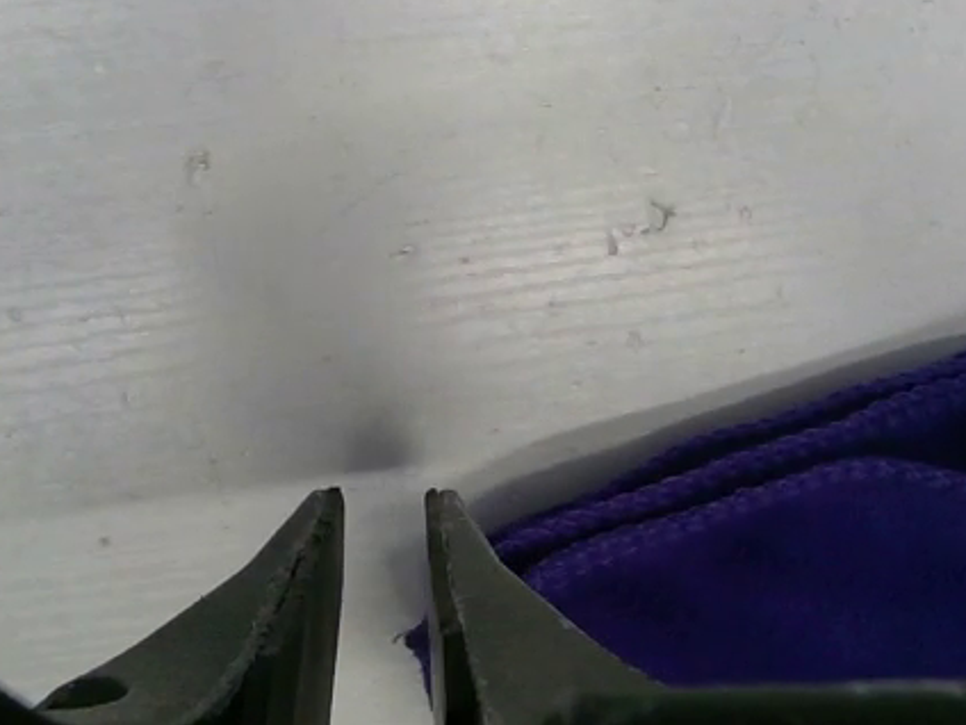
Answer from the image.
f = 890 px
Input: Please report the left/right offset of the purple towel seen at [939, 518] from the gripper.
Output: Right: 10 cm
